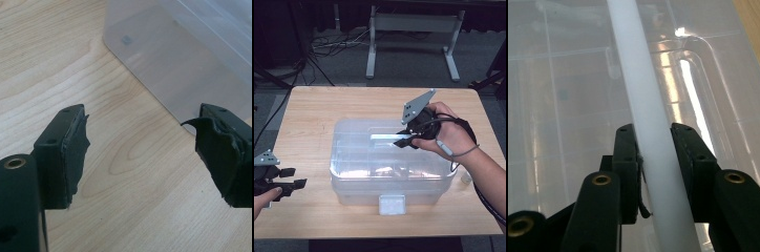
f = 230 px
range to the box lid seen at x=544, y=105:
0.310m.
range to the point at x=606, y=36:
0.356m.
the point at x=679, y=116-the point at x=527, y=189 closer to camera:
The point at x=527, y=189.
